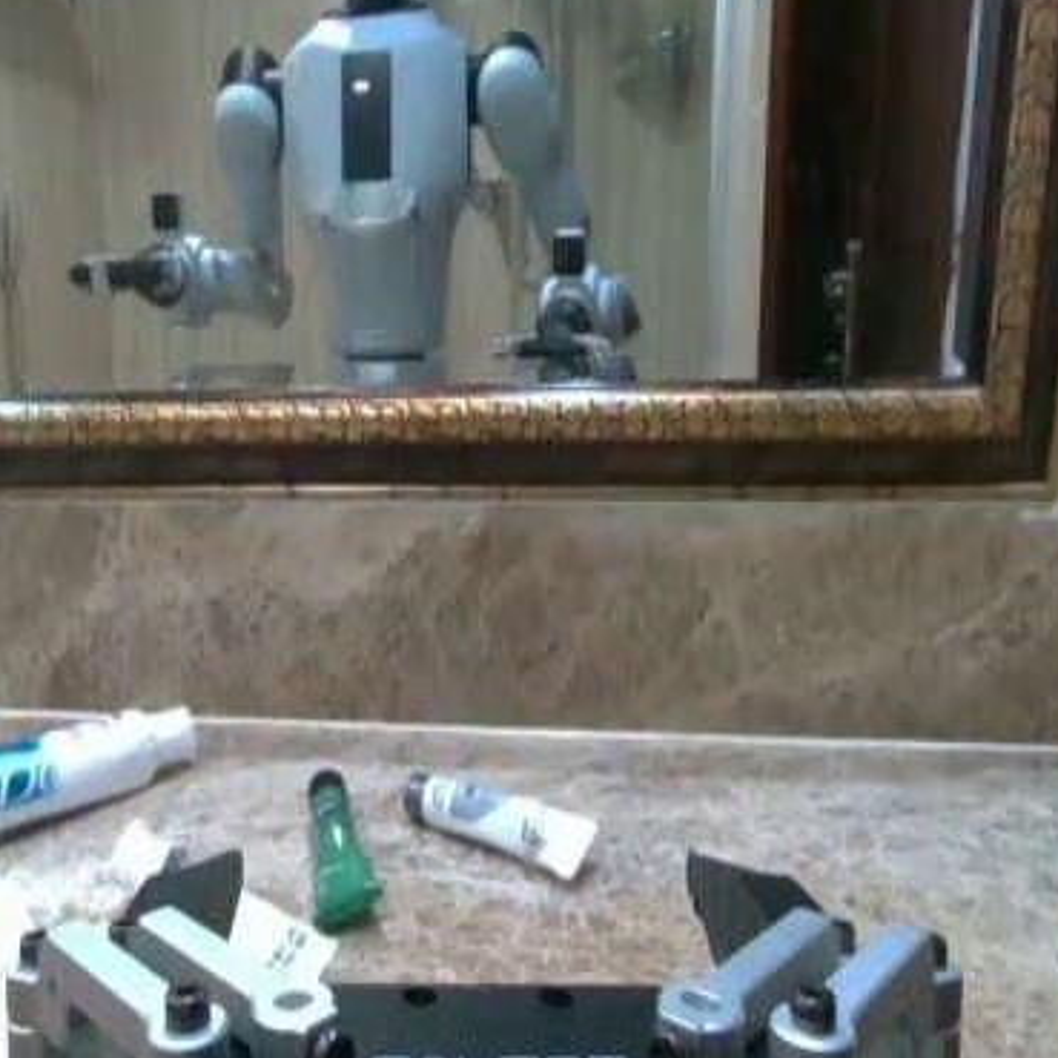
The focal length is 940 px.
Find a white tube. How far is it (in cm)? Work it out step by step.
Location: (554, 838)
Edge pixels: (405, 783), (587, 853)
Size in pixels = √((587 - 405)² + (853 - 783)²) = 195 px
Actual size ≈ 11.2 cm
Depth = focal length × actual size / size in pixels = 940 × 11.2 / 195 = 54.0 cm
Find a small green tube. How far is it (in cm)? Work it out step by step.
Location: (348, 887)
Edge pixels: (343, 777), (349, 926)
Size in pixels = √((349 - 343)² + (926 - 777)²) = 149 px
Actual size ≈ 7.9 cm
Depth = focal length × actual size / size in pixels = 940 × 7.9 / 149 = 49.8 cm
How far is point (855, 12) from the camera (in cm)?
148.3
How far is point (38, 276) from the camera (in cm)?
252.6
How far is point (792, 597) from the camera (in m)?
0.594
